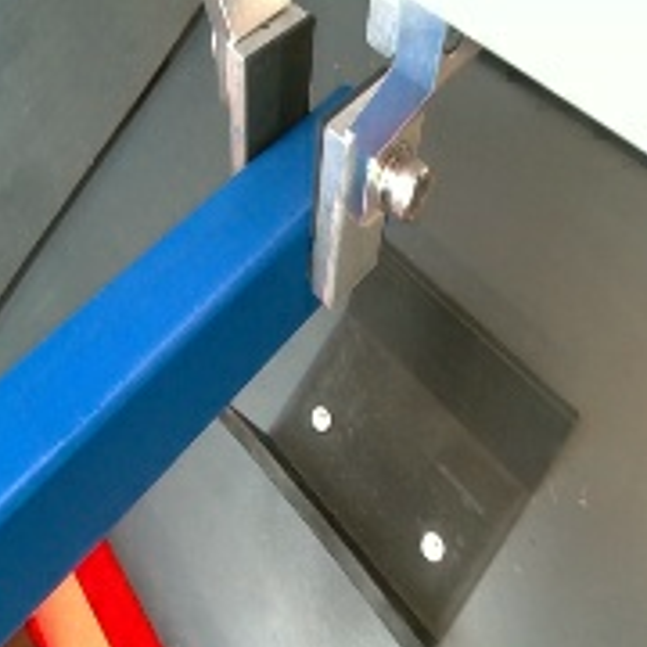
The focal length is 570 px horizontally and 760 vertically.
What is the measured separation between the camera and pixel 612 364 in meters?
0.295

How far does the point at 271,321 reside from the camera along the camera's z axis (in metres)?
0.147

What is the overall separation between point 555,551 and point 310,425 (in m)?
0.129

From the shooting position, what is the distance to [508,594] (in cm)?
27.8

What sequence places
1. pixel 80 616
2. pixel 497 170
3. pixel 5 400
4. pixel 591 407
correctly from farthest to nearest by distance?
pixel 497 170 → pixel 591 407 → pixel 80 616 → pixel 5 400

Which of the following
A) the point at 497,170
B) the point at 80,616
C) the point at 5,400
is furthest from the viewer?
the point at 497,170

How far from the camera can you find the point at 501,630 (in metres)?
0.275

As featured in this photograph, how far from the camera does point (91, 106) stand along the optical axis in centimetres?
39.1

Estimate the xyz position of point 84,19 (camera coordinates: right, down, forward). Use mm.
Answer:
(-166, -159, 379)

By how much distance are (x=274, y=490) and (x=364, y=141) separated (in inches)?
8.77

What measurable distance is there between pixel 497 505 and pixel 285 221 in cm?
19.2

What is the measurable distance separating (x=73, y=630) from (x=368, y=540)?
154mm

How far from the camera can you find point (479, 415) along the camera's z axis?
28.8 cm

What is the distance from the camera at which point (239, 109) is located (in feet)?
0.481

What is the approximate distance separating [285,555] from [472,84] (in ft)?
0.775

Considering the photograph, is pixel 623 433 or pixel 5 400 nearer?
pixel 5 400

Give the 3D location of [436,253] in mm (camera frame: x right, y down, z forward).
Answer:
(64, -30, 331)

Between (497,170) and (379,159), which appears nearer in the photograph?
(379,159)

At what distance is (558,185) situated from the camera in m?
0.325

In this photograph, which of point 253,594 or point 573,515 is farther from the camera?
point 253,594

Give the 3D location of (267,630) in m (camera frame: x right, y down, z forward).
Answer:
(-0.030, 0.124, 0.297)

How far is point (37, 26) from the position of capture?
368 mm

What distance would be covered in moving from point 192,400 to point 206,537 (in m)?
0.204
